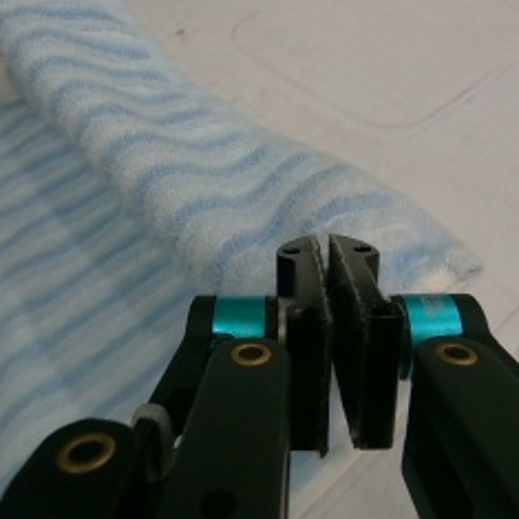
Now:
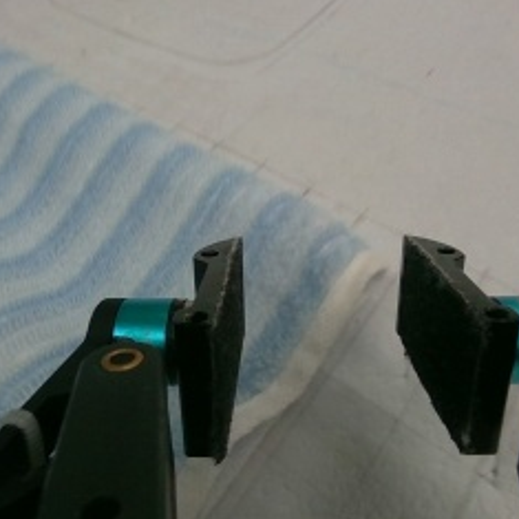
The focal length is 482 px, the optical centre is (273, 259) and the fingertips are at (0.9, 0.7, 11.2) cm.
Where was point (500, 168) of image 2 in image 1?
out of view
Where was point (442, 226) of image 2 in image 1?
out of view
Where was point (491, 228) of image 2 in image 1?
out of view
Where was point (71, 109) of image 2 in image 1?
[257, 142]
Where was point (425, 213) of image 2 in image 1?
out of view
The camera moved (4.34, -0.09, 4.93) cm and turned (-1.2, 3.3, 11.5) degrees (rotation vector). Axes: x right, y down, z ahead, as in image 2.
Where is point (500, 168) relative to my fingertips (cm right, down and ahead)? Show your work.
Same point in image 1: out of view, so can't triangulate
Estimated depth ~ 15.0 cm
Right of the camera = (x - centre x) * depth / focal length = (500 - 273) * 15.0 / 482 = 7.1 cm
Down from the camera = (y - centre y) * depth / focal length = (168 - 259) * 15.0 / 482 = -2.8 cm
Offset = (right, down, depth) - fingertips = (7.1, -2.8, 15.0) - (0.9, 0.7, 11.2) = (6.2, -3.5, 3.8) cm
If I closed now, would that point be between the fingertips? no
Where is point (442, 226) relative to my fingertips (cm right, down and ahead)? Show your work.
Same point in image 1: out of view, so can't triangulate
Estimated depth ~ 14.0 cm
Right of the camera = (x - centre x) * depth / focal length = (442 - 273) * 14.0 / 482 = 4.9 cm
Down from the camera = (y - centre y) * depth / focal length = (226 - 259) * 14.0 / 482 = -1.0 cm
Offset = (right, down, depth) - fingertips = (4.9, -1.0, 14.0) - (0.9, 0.7, 11.2) = (4.0, -1.7, 2.8) cm
If I closed now, would that point be between the fingertips? no
